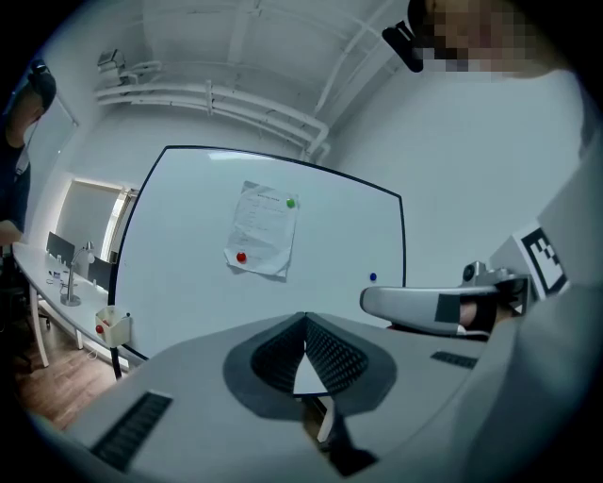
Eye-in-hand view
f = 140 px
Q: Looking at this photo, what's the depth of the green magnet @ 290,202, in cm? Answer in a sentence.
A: Seen from the camera, the green magnet @ 290,202 lies at a depth of 49.1cm.
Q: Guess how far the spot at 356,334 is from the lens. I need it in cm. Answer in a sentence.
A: The spot at 356,334 has a depth from the camera of 7.0cm.
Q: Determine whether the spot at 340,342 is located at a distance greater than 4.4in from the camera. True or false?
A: false
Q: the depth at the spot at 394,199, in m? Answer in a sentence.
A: The estimated depth of the spot at 394,199 from the camera is 0.614m.
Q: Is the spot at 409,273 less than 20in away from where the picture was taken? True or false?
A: false
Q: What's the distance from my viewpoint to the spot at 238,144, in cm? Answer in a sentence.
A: The camera is separated from the spot at 238,144 by 133.2cm.
